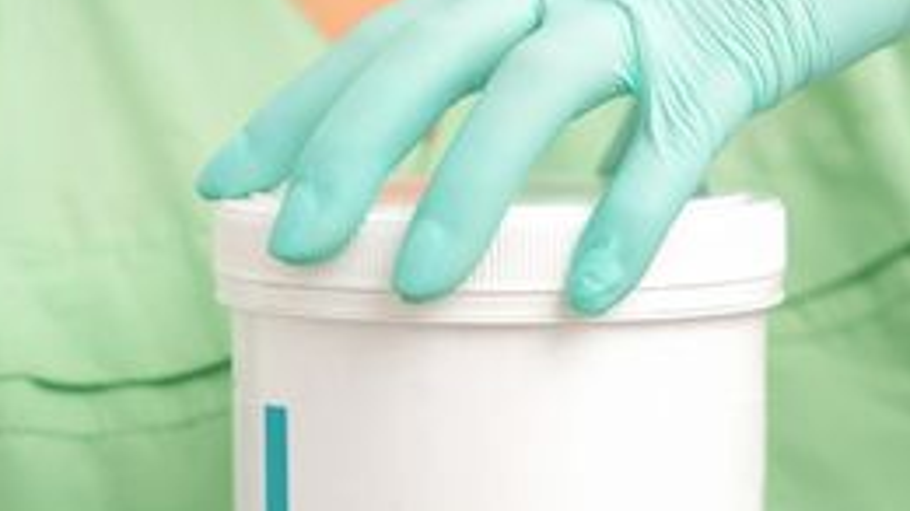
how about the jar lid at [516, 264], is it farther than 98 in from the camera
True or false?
false
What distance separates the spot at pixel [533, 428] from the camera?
approx. 41.1 in
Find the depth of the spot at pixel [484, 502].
approx. 41.3 in
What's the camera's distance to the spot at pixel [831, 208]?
approx. 48.8 in
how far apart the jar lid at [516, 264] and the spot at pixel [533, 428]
approx. 1.4 in
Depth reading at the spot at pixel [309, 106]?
approx. 43.7 in
